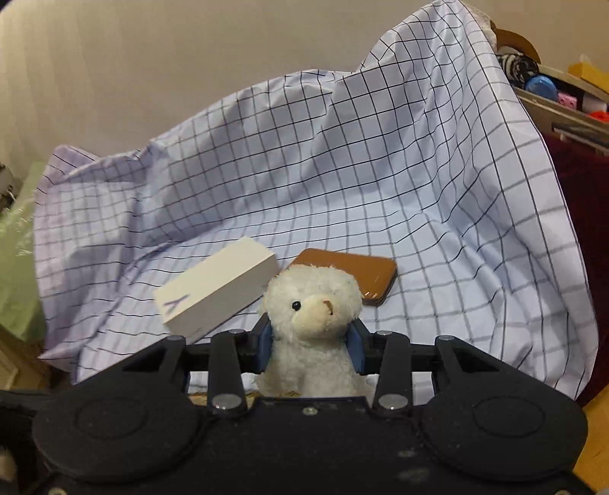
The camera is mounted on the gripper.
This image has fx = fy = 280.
is the white plush bear seen at (312, 316) more distant from the lens than the spot at pixel (376, 86)
(Y/N)
N
Which is closest to the camera between the spot at pixel (201, 80) and the spot at pixel (493, 59)?
the spot at pixel (493, 59)
Where along the depth axis is the spot at pixel (174, 251), counting from the camera?
approximately 0.564 metres
